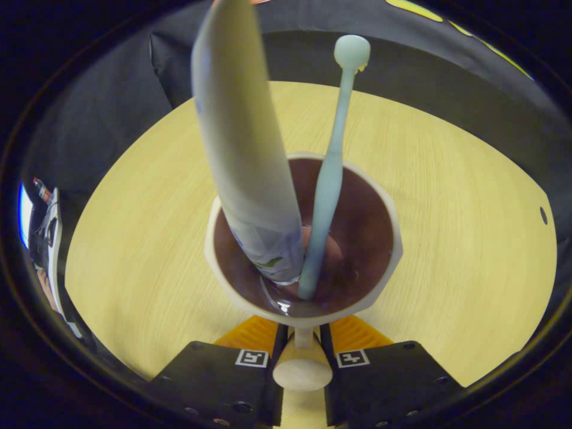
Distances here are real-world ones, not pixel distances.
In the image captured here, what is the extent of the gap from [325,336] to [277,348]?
27 mm

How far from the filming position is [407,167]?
0.628ft

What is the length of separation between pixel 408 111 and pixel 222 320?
44.1cm

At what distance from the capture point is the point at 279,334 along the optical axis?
88 mm

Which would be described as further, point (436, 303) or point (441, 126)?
point (441, 126)

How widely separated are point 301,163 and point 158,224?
0.20 metres

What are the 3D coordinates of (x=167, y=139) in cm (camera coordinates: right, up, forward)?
(-21.5, 15.1, 27.0)

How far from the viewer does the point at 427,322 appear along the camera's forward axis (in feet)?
0.38

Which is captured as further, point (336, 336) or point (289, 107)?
point (289, 107)

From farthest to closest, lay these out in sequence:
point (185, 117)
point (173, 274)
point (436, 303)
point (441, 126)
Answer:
point (185, 117) > point (441, 126) > point (173, 274) > point (436, 303)

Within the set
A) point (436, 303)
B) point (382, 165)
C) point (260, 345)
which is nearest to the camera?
point (260, 345)

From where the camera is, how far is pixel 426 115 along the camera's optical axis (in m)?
0.24

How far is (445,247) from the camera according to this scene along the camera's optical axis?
147mm

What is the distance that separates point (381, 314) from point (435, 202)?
0.15 meters

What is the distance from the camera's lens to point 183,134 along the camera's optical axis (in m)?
0.27

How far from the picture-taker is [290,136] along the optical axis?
0.23 meters

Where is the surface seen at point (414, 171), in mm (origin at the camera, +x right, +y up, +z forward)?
(153, 61, 188)

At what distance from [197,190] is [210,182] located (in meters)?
0.02

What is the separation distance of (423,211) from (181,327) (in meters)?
0.29

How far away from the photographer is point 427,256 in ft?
0.48

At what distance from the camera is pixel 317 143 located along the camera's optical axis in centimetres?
21.8

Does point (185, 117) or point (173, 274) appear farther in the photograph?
point (185, 117)

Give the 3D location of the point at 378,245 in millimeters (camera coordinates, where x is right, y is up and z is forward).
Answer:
(47, -18, 89)
